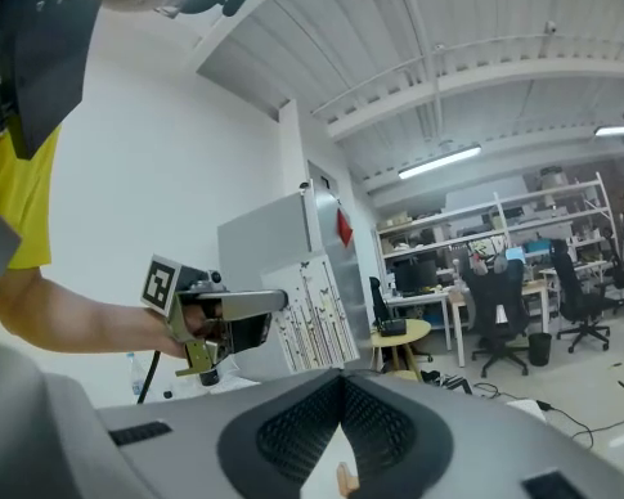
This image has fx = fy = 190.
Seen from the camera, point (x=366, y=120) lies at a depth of 1.881 m.
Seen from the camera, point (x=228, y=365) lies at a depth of 0.868 m.
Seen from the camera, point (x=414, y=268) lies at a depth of 2.580 m.
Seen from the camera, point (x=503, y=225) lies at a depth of 2.001 m.
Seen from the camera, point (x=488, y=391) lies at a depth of 0.903 m.
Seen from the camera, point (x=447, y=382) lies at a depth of 1.017 m.
